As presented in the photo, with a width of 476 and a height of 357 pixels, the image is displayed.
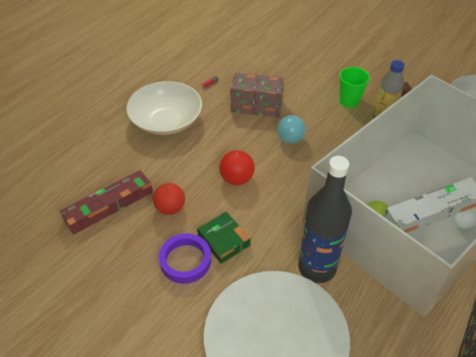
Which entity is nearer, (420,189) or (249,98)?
(420,189)

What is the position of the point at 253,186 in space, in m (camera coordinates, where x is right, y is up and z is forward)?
(0.034, -0.017, 1.184)

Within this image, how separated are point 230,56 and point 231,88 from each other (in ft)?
0.81

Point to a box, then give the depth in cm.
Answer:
[256,94], 128.6 cm

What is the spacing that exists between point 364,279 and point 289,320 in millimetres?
174

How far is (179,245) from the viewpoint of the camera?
1078mm

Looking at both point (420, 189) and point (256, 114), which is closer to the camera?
point (420, 189)

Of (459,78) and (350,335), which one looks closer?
(350,335)

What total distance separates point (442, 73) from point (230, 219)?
769mm

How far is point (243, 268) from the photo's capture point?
104.5cm

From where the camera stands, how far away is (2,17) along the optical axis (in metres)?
1.62

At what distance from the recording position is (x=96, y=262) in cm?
105.6

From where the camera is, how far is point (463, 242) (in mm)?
1082

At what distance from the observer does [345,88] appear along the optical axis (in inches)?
51.39

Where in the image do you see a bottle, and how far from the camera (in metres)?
[326,225], 0.885 metres

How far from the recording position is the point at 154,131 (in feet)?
4.04

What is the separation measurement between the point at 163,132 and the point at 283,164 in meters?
0.29

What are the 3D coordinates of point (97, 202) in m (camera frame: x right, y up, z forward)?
(-0.292, -0.050, 1.109)

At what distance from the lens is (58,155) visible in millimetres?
1245
